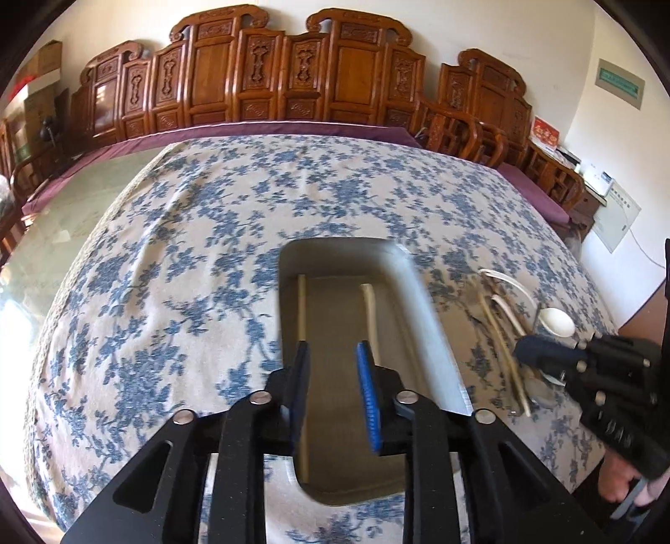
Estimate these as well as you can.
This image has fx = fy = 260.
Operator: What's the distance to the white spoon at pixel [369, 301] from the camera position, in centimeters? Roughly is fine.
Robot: 26 cm
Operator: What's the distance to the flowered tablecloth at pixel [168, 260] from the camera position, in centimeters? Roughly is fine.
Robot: 26 cm
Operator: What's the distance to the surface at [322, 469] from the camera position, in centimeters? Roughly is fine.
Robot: 15 cm
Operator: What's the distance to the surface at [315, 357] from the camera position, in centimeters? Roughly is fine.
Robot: 21 cm
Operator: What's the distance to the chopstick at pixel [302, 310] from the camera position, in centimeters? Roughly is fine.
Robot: 24 cm
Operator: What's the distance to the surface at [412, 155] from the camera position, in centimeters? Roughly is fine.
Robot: 57 cm
